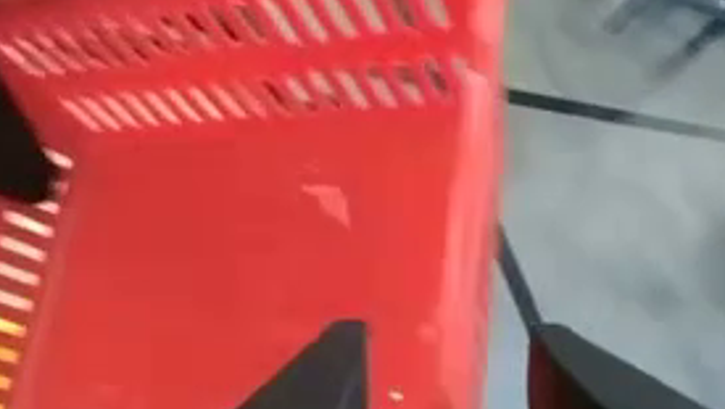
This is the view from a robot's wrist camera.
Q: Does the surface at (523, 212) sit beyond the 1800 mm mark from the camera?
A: yes
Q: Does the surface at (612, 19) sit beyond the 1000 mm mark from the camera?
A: yes
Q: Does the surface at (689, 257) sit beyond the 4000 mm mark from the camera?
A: no
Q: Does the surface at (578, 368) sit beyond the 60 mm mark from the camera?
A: yes
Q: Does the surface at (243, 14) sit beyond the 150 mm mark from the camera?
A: yes
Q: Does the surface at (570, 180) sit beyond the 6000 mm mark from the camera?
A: no
